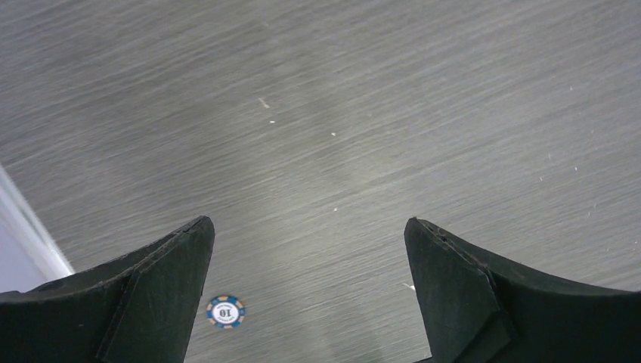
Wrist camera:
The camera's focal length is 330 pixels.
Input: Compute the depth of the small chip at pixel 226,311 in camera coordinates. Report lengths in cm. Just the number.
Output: 34.7
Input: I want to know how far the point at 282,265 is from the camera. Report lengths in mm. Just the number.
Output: 336
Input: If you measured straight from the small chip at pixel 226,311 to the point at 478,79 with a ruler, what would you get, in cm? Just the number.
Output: 33.8
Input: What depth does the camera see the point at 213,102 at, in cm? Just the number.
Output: 28.4
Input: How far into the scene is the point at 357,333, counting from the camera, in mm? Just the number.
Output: 366
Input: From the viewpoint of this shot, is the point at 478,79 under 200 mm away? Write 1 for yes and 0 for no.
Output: 0
